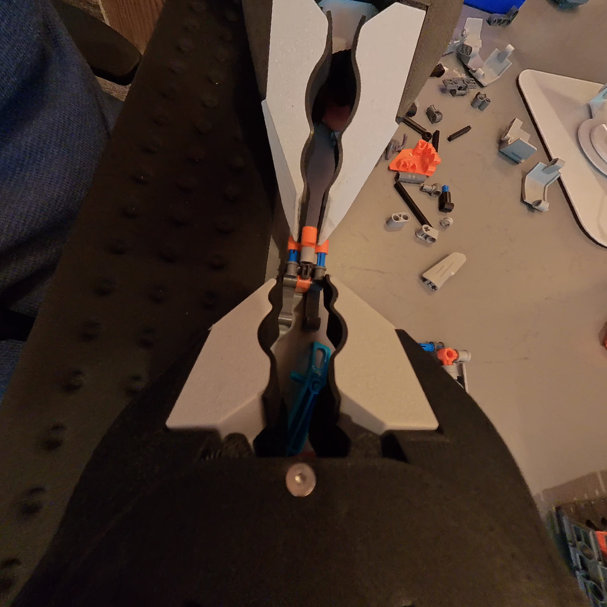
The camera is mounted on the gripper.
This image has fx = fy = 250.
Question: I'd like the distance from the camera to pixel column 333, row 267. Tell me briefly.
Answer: 17.3 cm or so.

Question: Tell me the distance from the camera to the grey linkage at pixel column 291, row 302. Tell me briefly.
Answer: 15.2 cm or so.

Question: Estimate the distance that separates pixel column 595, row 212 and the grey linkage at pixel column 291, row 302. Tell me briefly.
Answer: Straight line: 31.1 cm.

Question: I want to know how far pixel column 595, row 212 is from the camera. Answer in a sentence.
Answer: The camera is 24.2 cm from pixel column 595, row 212.

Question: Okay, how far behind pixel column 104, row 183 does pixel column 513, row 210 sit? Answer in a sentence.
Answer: It's 9.0 cm farther away.

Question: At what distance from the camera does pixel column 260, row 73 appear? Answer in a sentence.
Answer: It's roughly 11.3 cm from the lens.

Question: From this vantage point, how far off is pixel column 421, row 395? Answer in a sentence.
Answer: That's 7.0 cm.

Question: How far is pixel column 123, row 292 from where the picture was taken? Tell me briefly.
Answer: Roughly 12.2 cm.

